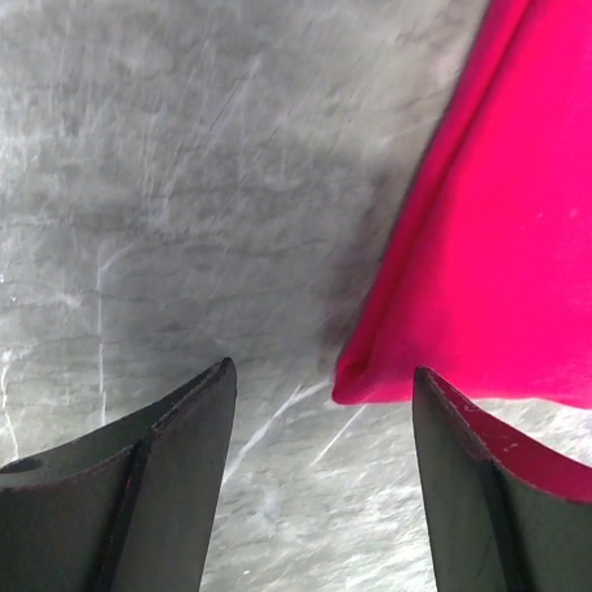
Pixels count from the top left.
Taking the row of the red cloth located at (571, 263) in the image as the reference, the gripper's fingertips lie below it.
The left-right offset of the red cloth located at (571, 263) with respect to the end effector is 7.6 centimetres right.
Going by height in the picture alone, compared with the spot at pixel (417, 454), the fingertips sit higher.
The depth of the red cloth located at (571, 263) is 15.6 centimetres.
